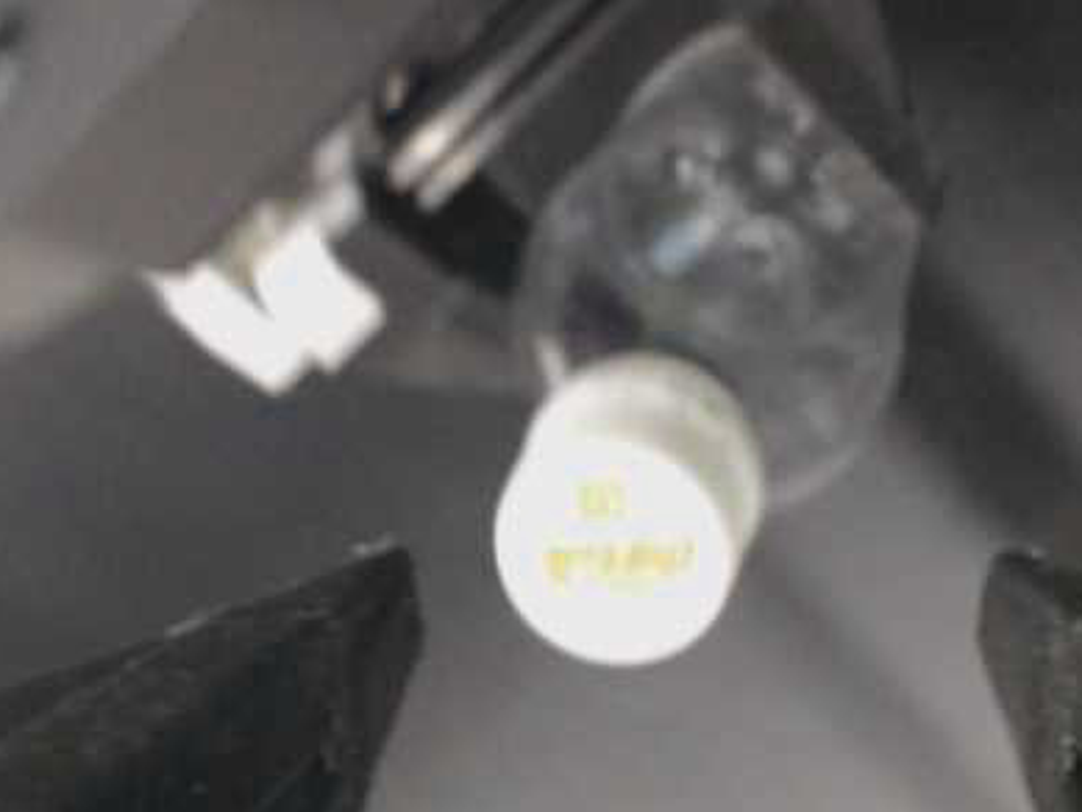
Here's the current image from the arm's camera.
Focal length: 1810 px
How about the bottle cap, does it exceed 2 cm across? Yes.
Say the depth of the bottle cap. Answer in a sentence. The bottle cap is at a depth of 22.6 cm.
